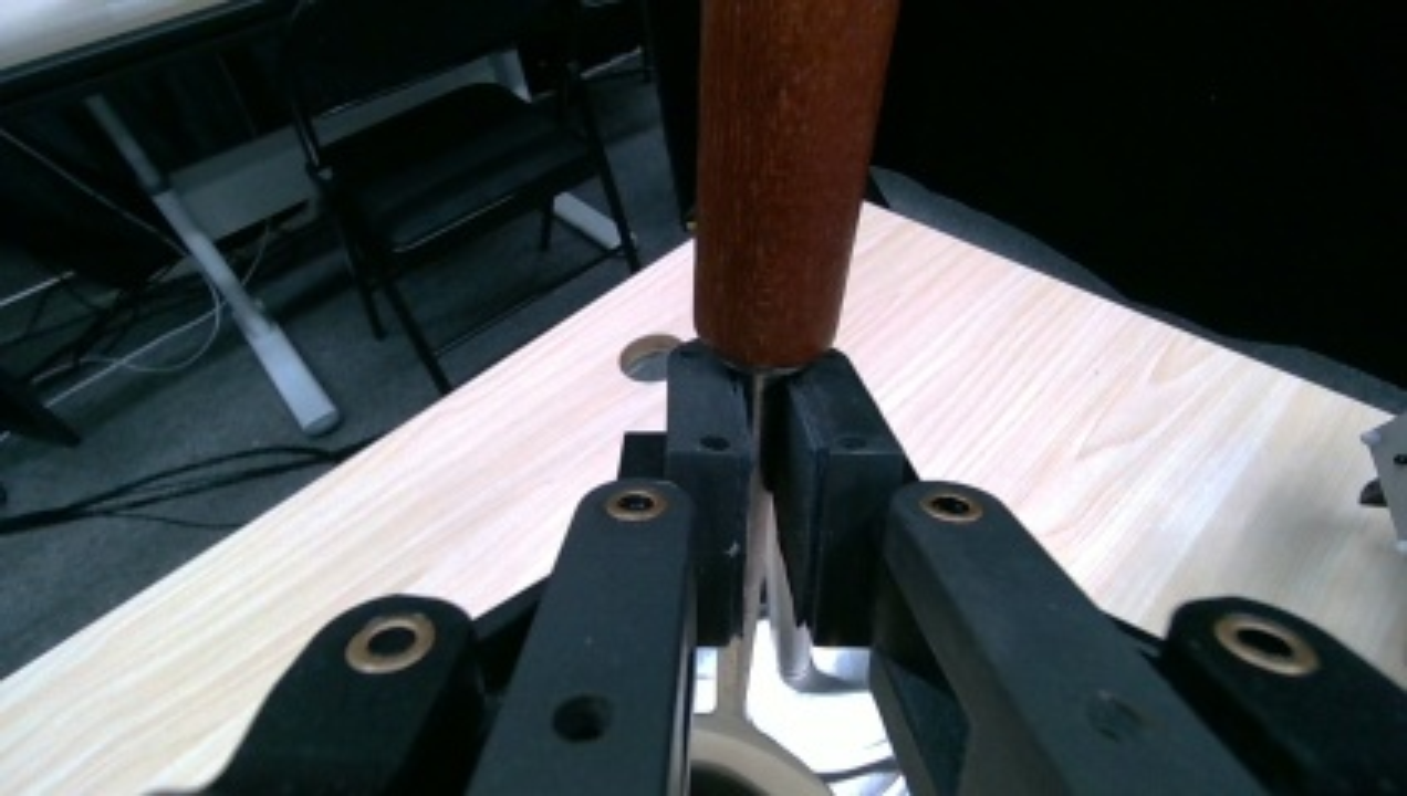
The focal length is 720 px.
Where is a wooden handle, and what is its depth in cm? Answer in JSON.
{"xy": [794, 51], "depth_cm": 7.6}
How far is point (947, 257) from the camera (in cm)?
55.7
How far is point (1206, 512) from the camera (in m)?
0.385
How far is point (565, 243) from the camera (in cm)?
181.5
